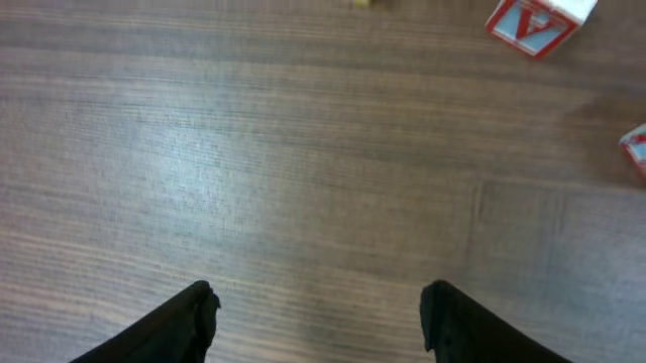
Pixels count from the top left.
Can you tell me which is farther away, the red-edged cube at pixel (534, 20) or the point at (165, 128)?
point at (165, 128)
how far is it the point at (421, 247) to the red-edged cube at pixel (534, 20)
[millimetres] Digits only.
106
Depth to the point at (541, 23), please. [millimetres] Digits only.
134
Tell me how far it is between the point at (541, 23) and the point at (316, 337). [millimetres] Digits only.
164
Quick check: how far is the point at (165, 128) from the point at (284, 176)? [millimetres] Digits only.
63
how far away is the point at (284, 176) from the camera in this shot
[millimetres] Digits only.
153
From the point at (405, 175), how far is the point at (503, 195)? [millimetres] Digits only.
45
